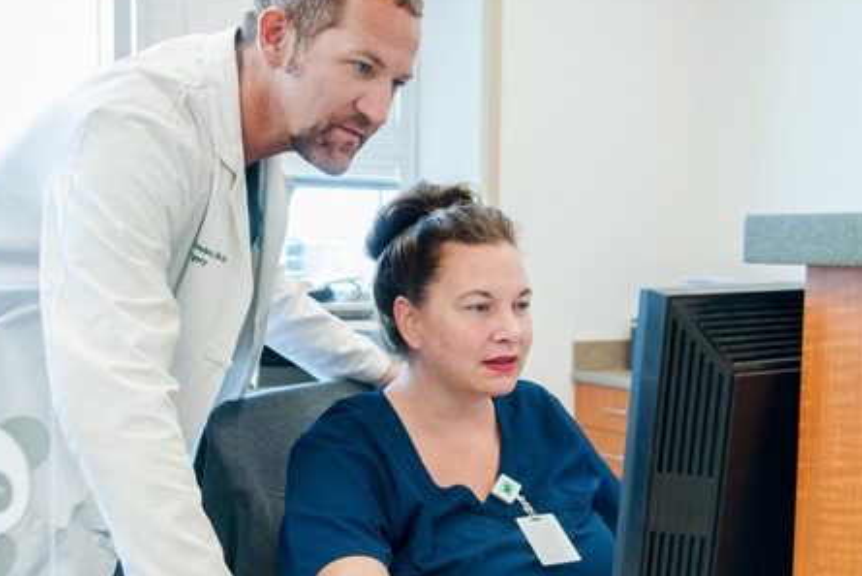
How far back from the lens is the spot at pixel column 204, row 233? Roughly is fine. 2.0 metres
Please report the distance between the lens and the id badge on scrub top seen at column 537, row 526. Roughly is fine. 2.0 metres
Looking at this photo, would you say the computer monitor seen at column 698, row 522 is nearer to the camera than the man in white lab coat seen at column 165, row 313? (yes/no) Yes
